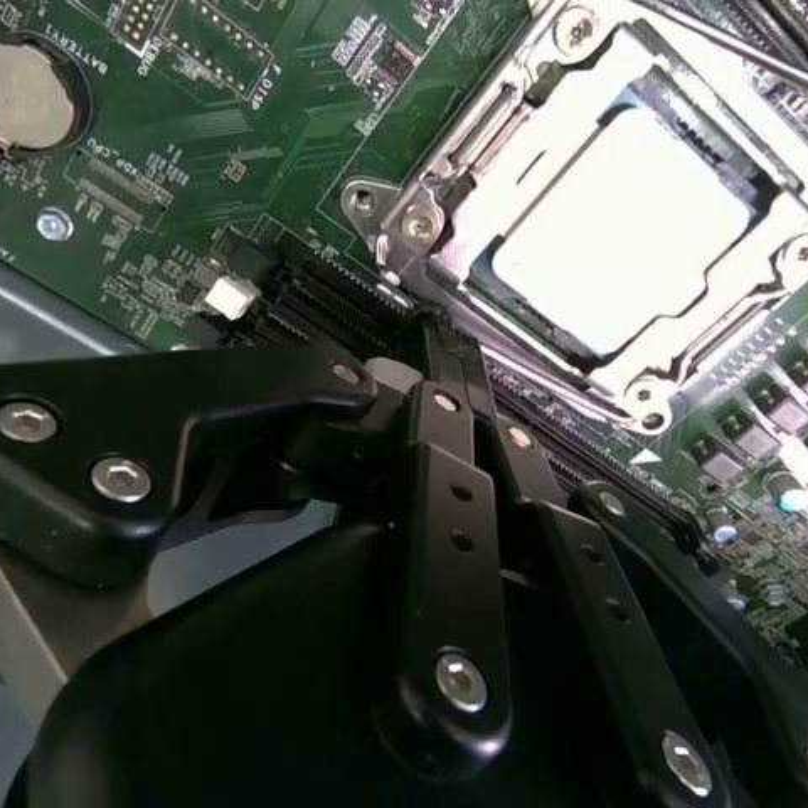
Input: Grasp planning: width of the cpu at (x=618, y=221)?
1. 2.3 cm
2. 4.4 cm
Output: 2. 4.4 cm
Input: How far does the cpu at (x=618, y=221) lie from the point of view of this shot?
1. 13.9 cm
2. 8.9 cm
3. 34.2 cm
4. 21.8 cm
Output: 1. 13.9 cm
